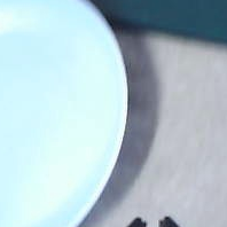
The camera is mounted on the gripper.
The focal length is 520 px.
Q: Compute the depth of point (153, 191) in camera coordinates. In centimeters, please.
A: The depth is 29.9 centimeters.
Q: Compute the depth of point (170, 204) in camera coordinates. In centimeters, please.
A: The depth is 29.3 centimeters.
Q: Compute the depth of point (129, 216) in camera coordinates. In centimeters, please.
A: The depth is 30.0 centimeters.
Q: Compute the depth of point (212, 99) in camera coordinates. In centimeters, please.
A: The depth is 30.2 centimeters.
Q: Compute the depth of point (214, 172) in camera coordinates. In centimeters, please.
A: The depth is 28.9 centimeters.
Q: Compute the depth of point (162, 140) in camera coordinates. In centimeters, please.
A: The depth is 30.6 centimeters.
